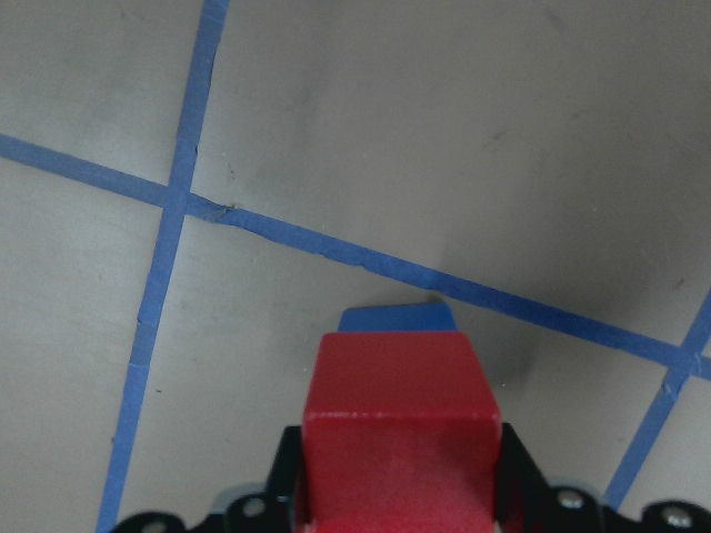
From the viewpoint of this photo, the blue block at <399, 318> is 21.8 cm away.
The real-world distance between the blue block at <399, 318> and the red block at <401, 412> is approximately 8.9 cm.
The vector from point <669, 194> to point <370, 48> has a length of 13.6 cm.
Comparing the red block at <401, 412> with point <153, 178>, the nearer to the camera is the red block at <401, 412>.
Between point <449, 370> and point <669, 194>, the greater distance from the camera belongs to point <669, 194>.
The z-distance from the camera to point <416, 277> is 22.8 cm.
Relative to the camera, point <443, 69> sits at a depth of 20.6 cm.
